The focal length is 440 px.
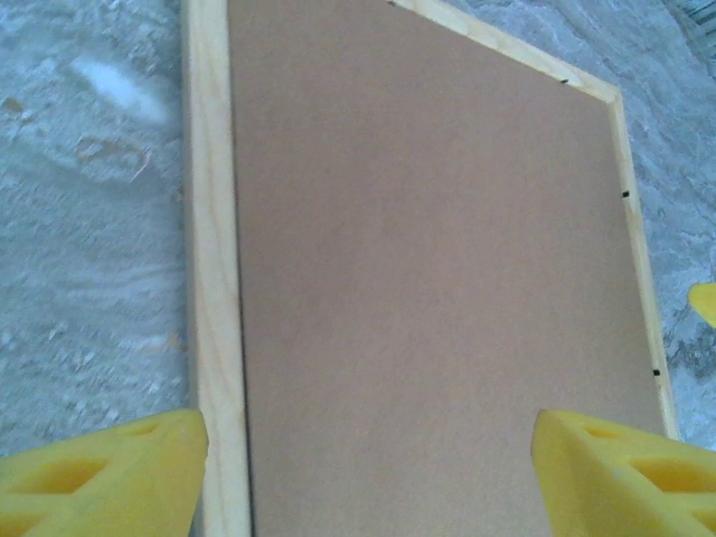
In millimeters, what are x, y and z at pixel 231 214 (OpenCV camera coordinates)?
(-50, -21, 165)

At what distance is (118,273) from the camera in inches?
5.68

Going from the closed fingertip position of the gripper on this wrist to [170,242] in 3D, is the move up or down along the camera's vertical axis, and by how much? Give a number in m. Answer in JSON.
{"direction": "up", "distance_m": 0.045}

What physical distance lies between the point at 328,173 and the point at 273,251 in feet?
0.147

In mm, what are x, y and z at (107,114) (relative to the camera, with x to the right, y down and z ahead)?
(-90, -54, 152)

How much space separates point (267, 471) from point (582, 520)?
115 mm

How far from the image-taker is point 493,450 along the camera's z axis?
0.717ft

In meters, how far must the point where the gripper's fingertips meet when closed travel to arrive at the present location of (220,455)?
0.079

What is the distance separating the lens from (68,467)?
71 mm

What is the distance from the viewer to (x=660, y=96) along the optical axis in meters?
0.445

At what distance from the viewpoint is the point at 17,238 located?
132 mm

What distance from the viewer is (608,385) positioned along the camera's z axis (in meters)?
0.285

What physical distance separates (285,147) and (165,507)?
141mm

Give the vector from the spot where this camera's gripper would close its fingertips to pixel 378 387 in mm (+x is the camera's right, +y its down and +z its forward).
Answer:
(5, 16, 95)

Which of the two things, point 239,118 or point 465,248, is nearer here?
point 239,118

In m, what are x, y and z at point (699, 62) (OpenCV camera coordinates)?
(0.411, -0.253, 0.530)

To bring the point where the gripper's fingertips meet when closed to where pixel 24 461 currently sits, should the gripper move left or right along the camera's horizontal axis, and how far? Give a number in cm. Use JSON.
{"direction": "left", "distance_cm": 5.4}

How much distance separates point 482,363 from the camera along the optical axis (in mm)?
225

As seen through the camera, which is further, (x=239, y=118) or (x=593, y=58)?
(x=593, y=58)

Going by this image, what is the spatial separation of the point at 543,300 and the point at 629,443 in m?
0.199

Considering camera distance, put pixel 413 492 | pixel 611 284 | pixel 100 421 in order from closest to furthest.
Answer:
pixel 100 421 < pixel 413 492 < pixel 611 284

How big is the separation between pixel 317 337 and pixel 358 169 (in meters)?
0.079

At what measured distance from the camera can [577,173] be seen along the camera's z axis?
0.307 metres

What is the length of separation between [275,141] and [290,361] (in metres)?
0.089

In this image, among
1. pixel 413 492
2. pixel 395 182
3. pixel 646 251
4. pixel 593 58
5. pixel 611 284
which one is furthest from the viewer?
pixel 593 58

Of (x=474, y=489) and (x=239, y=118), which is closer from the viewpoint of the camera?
(x=239, y=118)

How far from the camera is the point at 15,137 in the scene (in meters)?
0.136
